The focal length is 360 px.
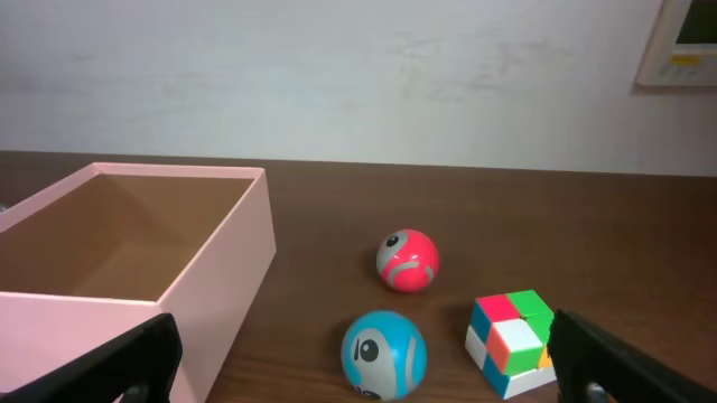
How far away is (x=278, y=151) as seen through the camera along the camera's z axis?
65.3 cm

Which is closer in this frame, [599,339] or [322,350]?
[599,339]

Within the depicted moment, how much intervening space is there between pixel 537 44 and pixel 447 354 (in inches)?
18.14

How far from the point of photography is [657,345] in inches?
11.77

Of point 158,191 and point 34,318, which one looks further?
point 158,191

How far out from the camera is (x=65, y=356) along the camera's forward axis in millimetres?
230

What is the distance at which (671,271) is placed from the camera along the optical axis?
38.0 cm

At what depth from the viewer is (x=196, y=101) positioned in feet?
2.042

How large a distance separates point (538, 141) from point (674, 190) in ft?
0.674

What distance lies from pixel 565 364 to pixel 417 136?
0.551 meters

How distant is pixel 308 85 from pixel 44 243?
404mm

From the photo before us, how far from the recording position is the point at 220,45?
22.60 inches

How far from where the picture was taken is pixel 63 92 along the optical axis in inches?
25.13

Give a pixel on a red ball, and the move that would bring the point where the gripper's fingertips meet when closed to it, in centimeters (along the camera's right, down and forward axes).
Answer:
[408, 260], offset (4.8, 1.9, 23.2)

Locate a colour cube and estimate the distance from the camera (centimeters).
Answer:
[514,340], 24.2 centimeters

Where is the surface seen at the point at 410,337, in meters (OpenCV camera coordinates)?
(0.037, 0.091, 0.241)

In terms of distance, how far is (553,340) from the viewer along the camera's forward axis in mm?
89

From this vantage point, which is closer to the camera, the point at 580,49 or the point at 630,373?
the point at 630,373

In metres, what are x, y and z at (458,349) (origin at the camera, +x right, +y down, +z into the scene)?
(0.085, 0.123, 0.297)

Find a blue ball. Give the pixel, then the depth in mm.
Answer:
(382, 353), 232 mm
